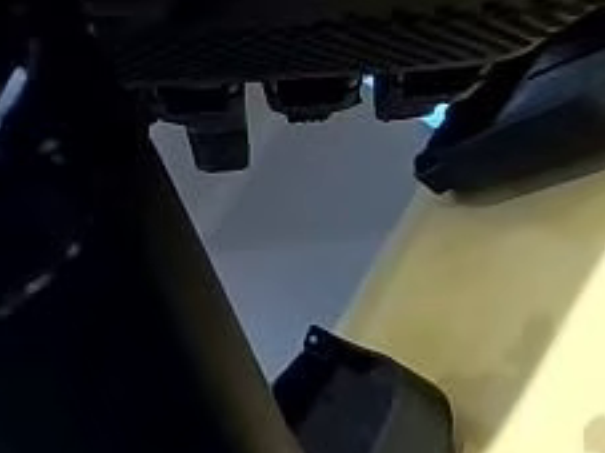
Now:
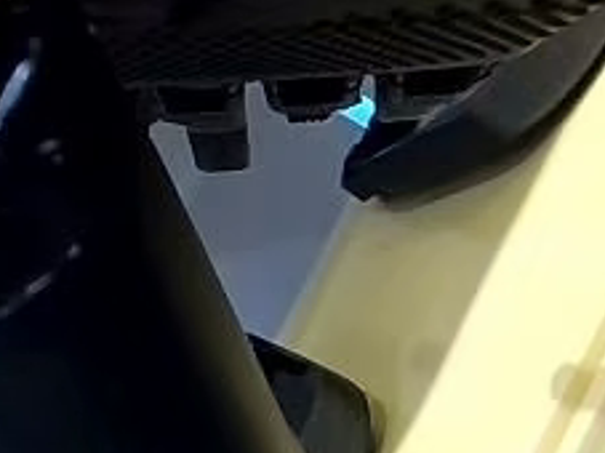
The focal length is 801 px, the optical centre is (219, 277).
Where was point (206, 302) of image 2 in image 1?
on the gripper
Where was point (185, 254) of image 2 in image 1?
on the gripper
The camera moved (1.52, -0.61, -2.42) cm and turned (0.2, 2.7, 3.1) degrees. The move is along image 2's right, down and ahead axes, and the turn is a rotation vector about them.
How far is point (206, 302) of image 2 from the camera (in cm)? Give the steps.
Match in image 1: it moves with the camera, so can't triangulate
Depth by eye ≈ 7.3 cm
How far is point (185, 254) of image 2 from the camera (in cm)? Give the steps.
Match in image 1: it moves with the camera, so can't triangulate
Depth by eye ≈ 7.1 cm
